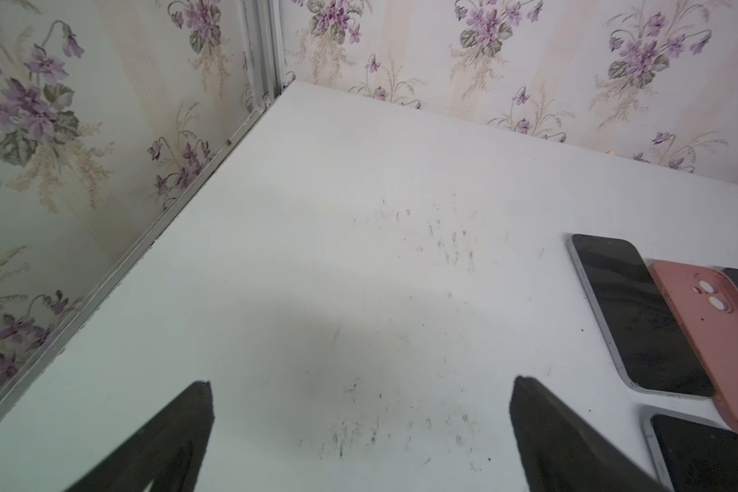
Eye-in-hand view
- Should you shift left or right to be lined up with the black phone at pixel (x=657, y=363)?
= right
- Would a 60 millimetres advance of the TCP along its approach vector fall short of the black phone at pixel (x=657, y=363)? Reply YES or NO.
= YES.
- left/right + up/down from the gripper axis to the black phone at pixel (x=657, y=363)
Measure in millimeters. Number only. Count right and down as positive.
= 241, 122
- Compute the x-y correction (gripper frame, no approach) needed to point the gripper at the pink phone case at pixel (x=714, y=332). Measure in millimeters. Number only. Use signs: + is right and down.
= 322, 124
